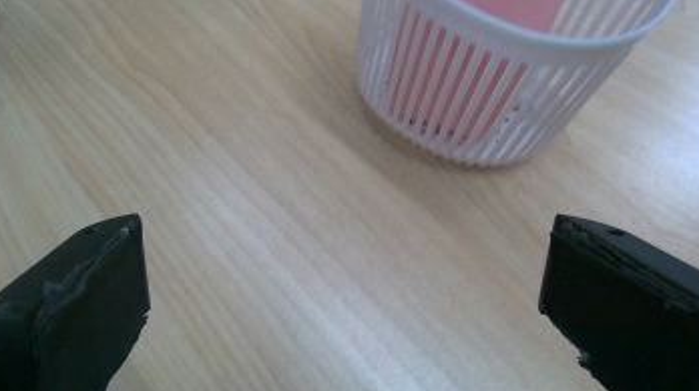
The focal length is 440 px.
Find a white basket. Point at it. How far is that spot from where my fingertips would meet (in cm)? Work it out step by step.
Where the fingertips would meet: at (339, 231), depth ~ 11.2 cm
White basket: at (479, 83), depth ~ 18.5 cm
Forward = object depth - fingertip depth = 18.5 - 11.2 = 7.3 cm
Right of the fingertips ~ 6.5 cm
Down from the fingertips ~ -5.9 cm
Straight-line distance = sqrt(forward**2 + right**2 + down**2) = sqrt(7.3**2 + 6.5**2 + (-5.9)**2) = 11.4 cm
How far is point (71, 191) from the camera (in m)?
0.24
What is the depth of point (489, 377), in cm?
18.4
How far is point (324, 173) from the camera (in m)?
0.24
